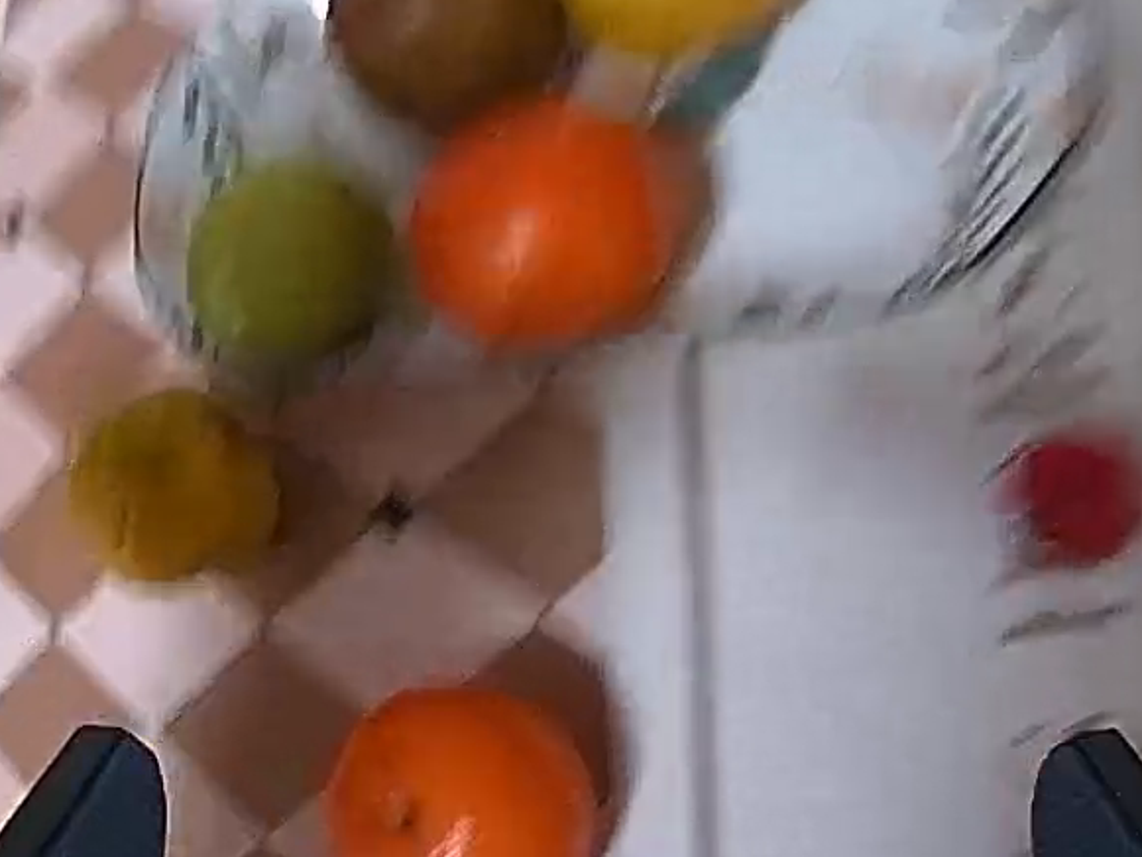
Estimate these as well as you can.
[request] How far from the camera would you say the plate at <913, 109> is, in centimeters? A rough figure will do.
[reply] 30 cm
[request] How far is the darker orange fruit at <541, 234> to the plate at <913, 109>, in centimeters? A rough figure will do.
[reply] 11 cm
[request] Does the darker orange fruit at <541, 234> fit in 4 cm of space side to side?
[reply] Nope
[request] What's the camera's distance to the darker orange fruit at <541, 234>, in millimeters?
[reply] 271 mm
